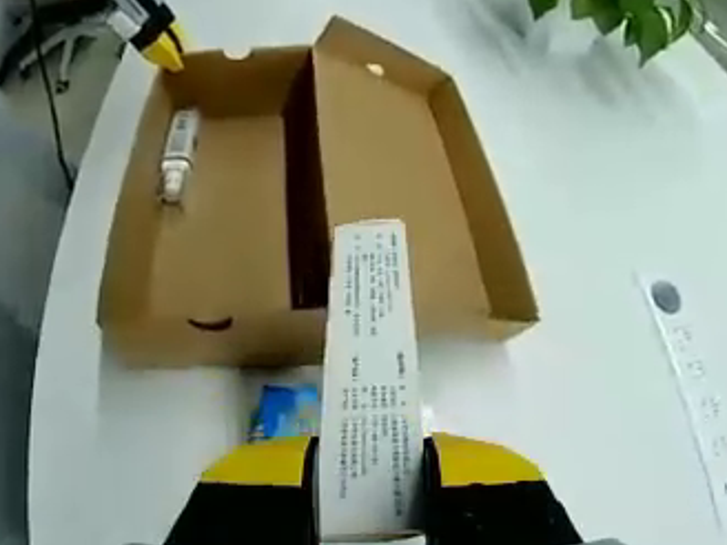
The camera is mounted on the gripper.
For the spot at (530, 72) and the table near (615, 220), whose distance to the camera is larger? The spot at (530, 72)
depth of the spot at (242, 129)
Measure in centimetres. About 47.3 centimetres
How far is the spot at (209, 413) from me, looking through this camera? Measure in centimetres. About 32.4 centimetres
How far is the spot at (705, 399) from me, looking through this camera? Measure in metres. About 0.355 metres
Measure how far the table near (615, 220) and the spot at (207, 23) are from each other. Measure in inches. About 24.3 inches
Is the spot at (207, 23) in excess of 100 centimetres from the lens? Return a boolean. False
